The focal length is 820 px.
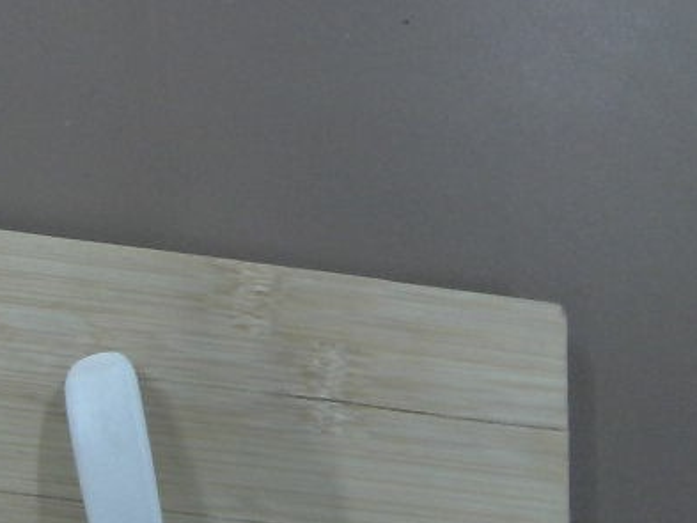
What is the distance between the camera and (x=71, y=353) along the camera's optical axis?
20.2cm

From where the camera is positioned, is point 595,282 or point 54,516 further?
point 595,282

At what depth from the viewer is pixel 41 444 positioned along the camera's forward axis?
7.70 inches

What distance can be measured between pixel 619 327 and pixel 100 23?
0.583ft

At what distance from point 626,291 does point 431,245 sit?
0.06m

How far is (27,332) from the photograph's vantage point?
0.20 m

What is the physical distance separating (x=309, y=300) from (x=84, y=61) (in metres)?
0.10

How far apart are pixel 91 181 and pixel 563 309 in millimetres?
140

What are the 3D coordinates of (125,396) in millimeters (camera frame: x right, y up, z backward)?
(-52, -31, -190)

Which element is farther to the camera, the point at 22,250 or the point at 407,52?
the point at 407,52

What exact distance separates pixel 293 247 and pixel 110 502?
0.09 metres

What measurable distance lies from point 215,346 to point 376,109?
0.09m

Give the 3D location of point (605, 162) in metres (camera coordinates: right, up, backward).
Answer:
(0.078, 0.031, -0.261)

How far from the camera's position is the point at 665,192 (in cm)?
26.2

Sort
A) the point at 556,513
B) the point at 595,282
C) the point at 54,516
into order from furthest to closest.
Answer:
1. the point at 595,282
2. the point at 556,513
3. the point at 54,516

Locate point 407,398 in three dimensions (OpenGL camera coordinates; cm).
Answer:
(1.5, -3.5, -21.6)

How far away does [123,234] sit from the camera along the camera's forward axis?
0.743 feet

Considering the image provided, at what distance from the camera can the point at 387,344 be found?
0.22m

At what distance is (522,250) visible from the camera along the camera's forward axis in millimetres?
248

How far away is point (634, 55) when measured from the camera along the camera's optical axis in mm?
272

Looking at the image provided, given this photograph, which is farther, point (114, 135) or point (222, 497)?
point (114, 135)

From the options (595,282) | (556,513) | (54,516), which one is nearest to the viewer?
(54,516)

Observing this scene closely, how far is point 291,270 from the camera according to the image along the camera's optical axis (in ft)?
0.72
